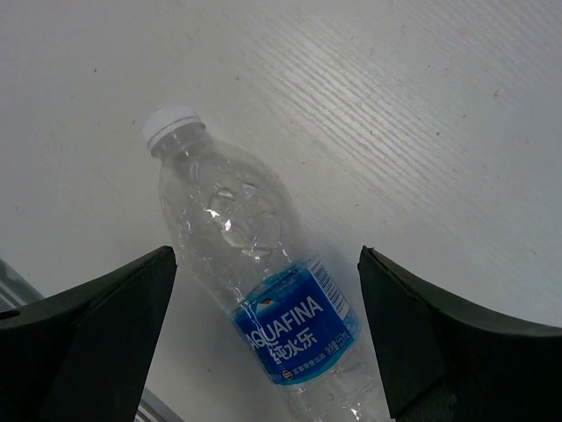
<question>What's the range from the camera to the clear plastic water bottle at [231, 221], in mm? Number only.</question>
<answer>214</answer>
